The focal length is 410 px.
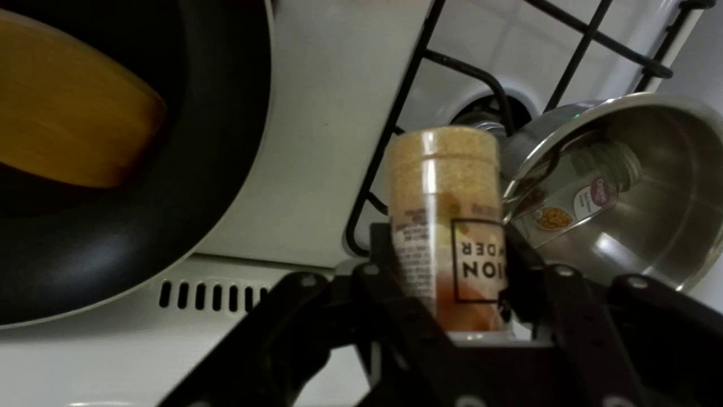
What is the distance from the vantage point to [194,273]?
29.2cm

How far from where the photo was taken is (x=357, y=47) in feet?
0.91

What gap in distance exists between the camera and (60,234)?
229 millimetres

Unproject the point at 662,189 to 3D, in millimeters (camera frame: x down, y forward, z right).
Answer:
(-11, 310, 223)

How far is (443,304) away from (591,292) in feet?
0.14

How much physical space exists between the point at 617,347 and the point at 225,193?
19.2 centimetres

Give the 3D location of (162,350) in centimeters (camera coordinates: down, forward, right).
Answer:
(8.8, 25.0, -12.2)

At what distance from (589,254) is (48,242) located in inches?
14.48

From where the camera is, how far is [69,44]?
0.625 feet

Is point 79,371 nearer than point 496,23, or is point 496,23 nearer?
point 79,371

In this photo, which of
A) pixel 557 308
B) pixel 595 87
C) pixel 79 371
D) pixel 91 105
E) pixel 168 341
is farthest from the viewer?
pixel 595 87

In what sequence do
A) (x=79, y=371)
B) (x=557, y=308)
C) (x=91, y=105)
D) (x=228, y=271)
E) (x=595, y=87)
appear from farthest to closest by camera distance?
(x=595, y=87) > (x=228, y=271) > (x=79, y=371) > (x=91, y=105) > (x=557, y=308)

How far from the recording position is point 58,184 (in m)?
0.23

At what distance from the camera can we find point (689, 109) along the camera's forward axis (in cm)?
24.2

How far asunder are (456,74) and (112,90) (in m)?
0.24

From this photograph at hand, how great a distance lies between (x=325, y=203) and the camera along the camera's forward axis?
1.067 feet

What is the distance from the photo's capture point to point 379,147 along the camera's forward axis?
31.9cm

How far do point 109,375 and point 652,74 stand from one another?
18.25 inches

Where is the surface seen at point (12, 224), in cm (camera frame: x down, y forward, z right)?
(1.0, 21.9, -18.6)

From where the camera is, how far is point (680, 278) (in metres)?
0.30

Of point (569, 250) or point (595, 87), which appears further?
point (595, 87)

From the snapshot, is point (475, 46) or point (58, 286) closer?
point (58, 286)

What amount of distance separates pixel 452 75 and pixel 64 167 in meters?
0.27
